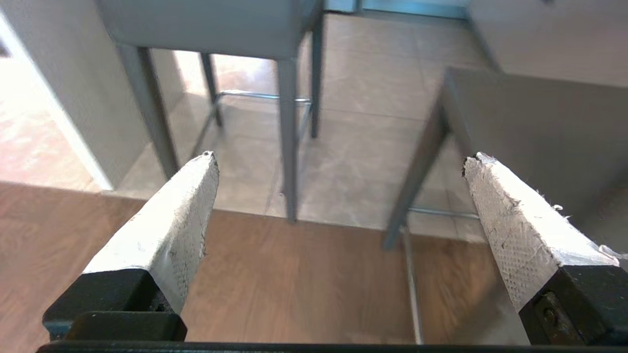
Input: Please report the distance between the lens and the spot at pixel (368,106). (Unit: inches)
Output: Approximately 56.0 in.
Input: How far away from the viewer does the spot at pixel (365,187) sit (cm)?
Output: Roughly 110.0 cm from the viewpoint.
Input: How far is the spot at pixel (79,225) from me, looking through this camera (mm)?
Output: It's about 937 mm away.
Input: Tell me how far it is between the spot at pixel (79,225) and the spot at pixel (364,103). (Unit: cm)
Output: Somewhere around 115.1 cm.
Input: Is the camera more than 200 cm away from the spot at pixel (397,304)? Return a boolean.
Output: false
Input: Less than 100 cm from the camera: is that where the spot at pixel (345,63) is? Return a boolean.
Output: false
